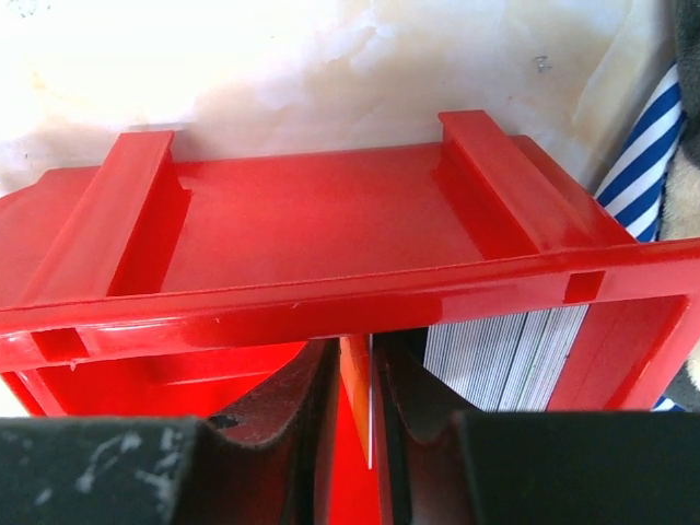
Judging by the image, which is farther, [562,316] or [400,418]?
[562,316]

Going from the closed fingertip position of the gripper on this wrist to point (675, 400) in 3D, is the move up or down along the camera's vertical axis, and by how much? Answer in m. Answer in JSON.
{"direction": "down", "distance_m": 0.032}

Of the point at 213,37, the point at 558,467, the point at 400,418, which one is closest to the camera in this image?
the point at 558,467

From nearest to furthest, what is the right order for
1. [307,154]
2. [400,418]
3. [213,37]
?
[400,418], [213,37], [307,154]

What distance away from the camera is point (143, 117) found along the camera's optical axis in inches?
5.21

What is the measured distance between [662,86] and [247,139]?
12.3 cm

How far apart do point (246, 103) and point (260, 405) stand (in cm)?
8.7

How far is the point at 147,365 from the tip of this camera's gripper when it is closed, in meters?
0.077

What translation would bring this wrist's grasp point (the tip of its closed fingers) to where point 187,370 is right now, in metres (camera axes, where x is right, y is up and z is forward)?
(-0.062, -0.018, 0.027)

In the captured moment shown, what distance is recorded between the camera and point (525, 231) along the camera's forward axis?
0.093 metres

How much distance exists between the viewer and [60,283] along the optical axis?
0.087m

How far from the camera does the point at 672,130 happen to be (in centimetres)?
13.6

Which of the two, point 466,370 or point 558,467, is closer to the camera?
point 558,467

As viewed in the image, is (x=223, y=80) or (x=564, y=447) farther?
(x=223, y=80)

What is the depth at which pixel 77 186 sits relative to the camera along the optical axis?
12.8 cm

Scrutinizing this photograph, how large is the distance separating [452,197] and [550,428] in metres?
0.092

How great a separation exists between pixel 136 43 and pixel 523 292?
0.111 meters

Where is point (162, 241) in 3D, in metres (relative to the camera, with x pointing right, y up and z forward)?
(-0.042, 0.005, 0.107)

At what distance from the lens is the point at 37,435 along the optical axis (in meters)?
0.033

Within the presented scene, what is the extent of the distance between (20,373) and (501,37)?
0.145m

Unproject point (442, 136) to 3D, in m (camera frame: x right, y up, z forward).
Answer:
(0.029, 0.040, 0.148)

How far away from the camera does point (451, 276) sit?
81 mm

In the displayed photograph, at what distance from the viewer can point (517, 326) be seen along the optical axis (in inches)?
4.87

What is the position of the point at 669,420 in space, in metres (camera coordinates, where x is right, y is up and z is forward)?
(0.023, -0.011, 0.033)

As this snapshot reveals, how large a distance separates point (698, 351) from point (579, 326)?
59 millimetres

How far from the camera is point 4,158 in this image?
13.4 centimetres

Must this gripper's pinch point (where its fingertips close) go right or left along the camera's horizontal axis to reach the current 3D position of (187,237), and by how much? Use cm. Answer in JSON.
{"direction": "left", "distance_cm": 3.9}
